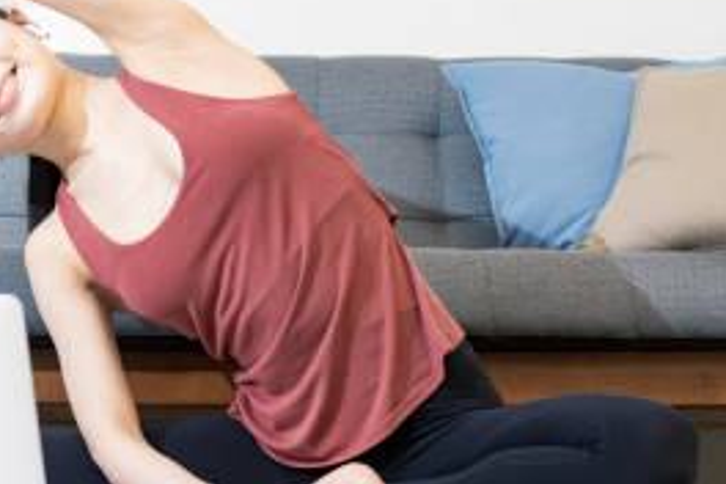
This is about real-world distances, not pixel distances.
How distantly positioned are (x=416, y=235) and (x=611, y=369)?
608 millimetres

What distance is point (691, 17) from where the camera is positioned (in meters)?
3.38

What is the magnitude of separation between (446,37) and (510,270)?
3.38ft

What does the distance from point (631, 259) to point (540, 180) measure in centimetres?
44

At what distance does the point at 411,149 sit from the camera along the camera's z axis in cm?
301

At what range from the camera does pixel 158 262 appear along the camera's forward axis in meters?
1.82

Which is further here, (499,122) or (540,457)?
(499,122)

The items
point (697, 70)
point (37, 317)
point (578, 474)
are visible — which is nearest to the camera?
point (578, 474)

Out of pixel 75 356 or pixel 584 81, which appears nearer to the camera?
pixel 75 356

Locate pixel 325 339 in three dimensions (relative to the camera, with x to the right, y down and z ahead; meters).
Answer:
(-0.04, 0.11, 1.83)

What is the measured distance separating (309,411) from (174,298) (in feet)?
0.65

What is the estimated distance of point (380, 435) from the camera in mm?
1844

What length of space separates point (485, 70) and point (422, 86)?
0.12 m

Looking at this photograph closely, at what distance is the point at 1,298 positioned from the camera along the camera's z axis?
4.57 ft

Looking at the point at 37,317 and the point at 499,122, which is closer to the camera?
the point at 37,317

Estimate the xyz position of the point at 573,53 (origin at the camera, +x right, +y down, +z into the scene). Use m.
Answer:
(0.43, -0.39, 3.36)

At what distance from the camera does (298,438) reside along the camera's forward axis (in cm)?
186

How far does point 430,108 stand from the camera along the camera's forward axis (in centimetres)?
305

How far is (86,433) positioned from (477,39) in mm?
1728

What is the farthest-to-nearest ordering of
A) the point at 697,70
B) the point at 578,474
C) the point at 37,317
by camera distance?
1. the point at 697,70
2. the point at 37,317
3. the point at 578,474

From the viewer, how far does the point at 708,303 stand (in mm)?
2466

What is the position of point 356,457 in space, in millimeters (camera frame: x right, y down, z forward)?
(-9, 245, 1866)

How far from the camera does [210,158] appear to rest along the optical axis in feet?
5.94
